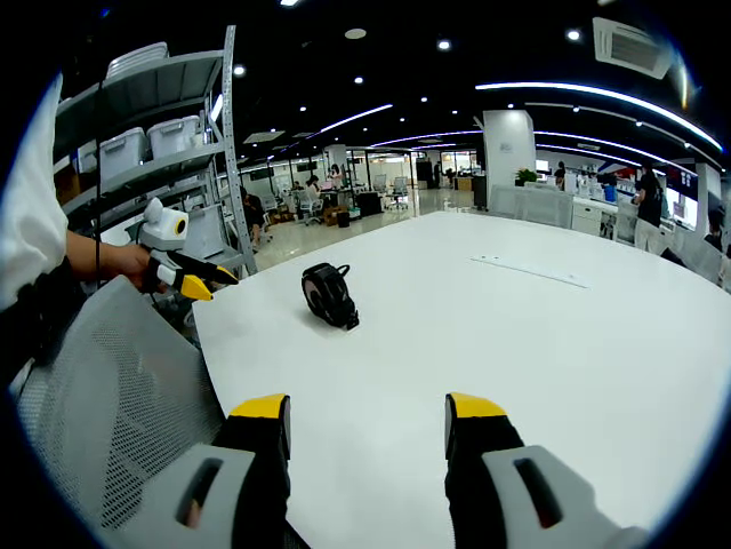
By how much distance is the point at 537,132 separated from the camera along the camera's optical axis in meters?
4.333

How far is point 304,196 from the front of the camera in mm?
5084

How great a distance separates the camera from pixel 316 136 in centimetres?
512.7

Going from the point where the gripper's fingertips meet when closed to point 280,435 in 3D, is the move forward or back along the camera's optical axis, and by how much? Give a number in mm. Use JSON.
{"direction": "back", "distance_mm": 56}

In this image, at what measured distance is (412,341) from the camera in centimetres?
30.8

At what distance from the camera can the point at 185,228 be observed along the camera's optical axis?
1.026 feet

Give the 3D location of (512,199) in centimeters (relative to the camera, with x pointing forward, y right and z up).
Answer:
(98.1, 70.0, 40.5)

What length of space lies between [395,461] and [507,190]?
122.8cm

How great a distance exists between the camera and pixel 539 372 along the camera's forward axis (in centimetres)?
21.3

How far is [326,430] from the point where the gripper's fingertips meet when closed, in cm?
11.6

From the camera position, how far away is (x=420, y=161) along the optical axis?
5.224m

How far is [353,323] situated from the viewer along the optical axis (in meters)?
0.352

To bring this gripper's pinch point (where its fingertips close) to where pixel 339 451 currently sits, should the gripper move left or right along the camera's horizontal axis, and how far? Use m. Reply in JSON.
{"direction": "left", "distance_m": 0.030}

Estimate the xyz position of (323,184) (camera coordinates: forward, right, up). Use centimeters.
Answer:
(507.9, -103.3, 221.1)

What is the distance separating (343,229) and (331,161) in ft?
7.211

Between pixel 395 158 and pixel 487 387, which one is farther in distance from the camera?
pixel 395 158

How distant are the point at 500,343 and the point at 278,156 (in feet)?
20.409

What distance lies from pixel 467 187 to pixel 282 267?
594.3cm

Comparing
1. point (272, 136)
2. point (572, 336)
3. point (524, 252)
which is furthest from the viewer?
point (272, 136)

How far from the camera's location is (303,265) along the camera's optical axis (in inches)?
25.08

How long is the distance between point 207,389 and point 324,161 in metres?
6.032

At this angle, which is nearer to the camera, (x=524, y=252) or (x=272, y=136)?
(x=524, y=252)

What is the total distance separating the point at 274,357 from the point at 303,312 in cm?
11.8

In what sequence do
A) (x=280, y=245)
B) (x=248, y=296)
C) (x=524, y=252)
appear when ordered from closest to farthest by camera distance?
(x=248, y=296) → (x=524, y=252) → (x=280, y=245)

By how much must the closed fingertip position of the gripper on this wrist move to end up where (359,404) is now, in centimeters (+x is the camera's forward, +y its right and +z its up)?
(9.9, -1.4, -6.3)

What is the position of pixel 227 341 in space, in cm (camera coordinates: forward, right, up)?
(34.3, -23.6, -9.8)

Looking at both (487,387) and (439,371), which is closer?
(487,387)
